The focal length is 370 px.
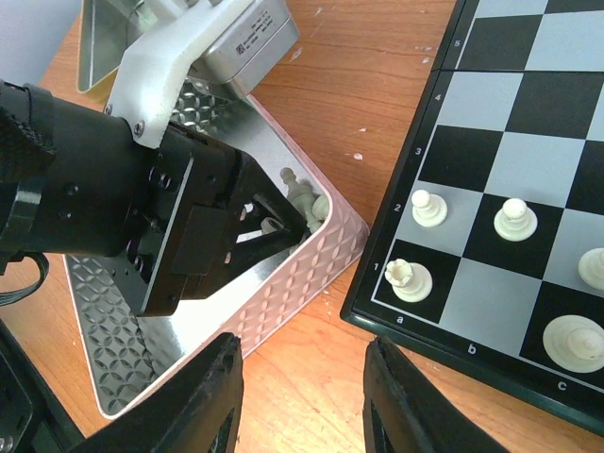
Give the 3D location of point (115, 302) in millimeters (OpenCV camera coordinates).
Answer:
(-133, 56, 262)

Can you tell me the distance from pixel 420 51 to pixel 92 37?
1.032 ft

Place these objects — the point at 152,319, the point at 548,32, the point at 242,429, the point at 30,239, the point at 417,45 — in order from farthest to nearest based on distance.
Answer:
1. the point at 152,319
2. the point at 417,45
3. the point at 242,429
4. the point at 548,32
5. the point at 30,239

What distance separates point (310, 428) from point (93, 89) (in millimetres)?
294

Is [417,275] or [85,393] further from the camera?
[85,393]

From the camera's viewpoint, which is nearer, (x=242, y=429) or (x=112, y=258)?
(x=112, y=258)

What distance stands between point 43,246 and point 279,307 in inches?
4.36

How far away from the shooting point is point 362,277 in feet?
0.603

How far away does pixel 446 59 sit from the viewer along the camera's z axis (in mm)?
198

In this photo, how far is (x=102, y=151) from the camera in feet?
0.406

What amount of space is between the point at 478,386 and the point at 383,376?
0.370 ft

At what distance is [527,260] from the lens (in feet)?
0.496

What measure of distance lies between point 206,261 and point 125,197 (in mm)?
36

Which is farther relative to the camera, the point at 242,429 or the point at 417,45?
the point at 417,45

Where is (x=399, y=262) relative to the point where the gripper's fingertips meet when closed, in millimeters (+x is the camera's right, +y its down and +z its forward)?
(38, -17, 54)

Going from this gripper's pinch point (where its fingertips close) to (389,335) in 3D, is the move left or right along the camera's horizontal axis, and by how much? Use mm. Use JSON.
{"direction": "right", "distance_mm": 39}

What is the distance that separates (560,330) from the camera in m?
0.136

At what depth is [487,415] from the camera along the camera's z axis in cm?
15.6

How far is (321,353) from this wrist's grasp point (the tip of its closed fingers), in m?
0.110

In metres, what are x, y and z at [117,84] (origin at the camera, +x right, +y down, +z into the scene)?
(-0.078, -0.059, 0.155)

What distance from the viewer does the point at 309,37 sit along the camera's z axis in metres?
0.278

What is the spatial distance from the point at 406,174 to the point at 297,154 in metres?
0.057

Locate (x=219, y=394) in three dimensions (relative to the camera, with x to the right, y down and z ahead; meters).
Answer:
(-0.017, 0.034, 0.074)

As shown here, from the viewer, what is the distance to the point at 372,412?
85mm

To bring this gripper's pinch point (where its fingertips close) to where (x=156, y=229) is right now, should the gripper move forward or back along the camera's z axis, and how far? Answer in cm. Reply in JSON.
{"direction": "forward", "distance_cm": 3.1}

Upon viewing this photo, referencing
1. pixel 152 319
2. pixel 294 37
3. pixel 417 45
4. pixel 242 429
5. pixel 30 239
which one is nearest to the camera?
pixel 30 239

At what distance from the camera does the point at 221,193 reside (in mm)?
147
